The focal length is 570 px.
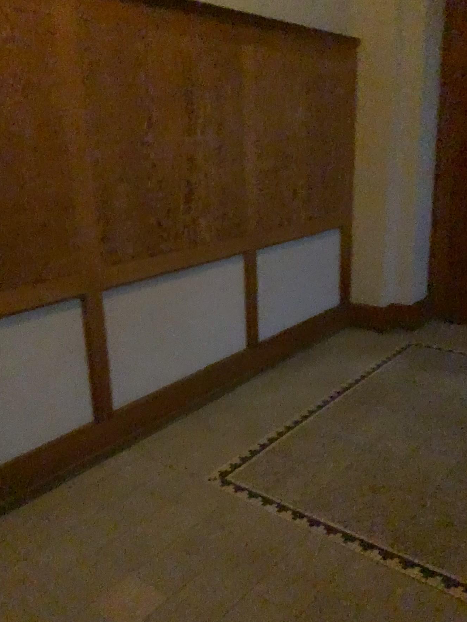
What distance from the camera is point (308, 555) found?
2.19 metres

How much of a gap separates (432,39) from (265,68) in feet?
5.57

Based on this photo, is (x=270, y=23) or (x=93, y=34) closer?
(x=93, y=34)

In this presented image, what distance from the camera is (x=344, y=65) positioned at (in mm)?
4184

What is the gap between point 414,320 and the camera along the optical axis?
4.78 m

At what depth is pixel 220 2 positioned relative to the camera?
3.07 metres

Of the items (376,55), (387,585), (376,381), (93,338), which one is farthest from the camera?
(376,55)

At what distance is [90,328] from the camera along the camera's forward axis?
2747 mm

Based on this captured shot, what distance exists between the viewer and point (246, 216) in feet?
11.6

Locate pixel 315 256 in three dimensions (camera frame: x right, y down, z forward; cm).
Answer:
(63, -41, 430)

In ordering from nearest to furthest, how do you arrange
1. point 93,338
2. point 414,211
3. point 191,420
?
point 93,338 → point 191,420 → point 414,211

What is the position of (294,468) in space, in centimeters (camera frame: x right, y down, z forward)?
(30, 76, 278)

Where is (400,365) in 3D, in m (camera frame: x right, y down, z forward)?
(1.17, 0.38, 3.99)

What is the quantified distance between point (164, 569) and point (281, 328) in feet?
7.18

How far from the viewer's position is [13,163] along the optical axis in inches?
89.9

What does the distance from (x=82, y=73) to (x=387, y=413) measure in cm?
241

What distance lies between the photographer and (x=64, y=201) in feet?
8.19

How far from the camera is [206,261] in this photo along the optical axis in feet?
11.0

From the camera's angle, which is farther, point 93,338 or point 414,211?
point 414,211

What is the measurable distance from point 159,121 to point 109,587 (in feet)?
6.93

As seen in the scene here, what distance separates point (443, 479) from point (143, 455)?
1.45 m

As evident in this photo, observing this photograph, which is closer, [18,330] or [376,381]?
[18,330]

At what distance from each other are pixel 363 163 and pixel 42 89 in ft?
9.15
